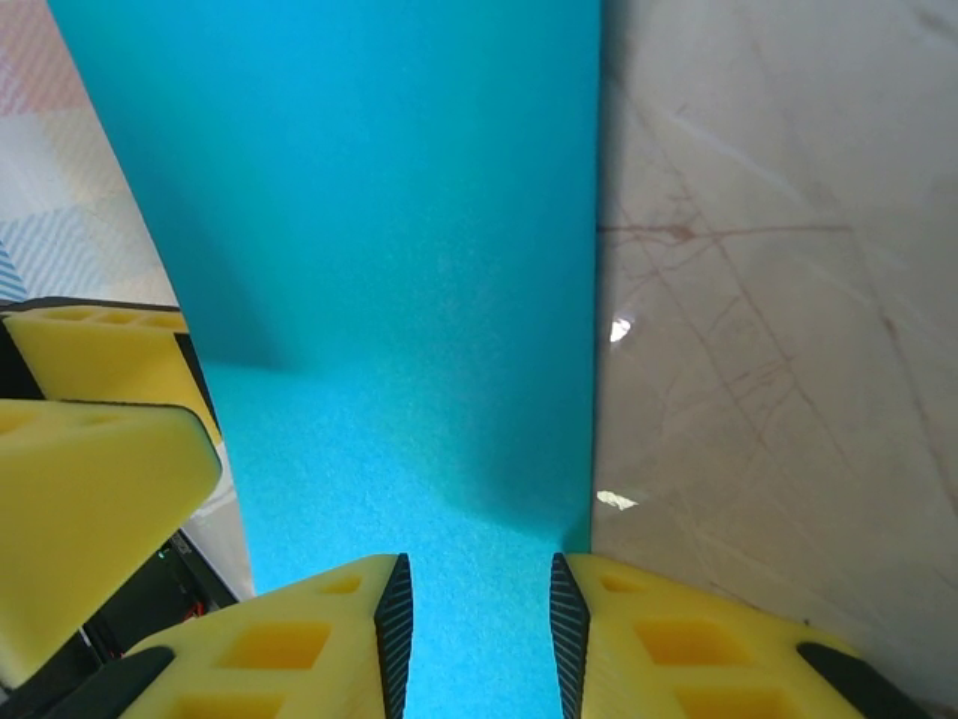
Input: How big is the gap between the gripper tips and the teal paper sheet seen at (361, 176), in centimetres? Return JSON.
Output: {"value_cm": 6.3}
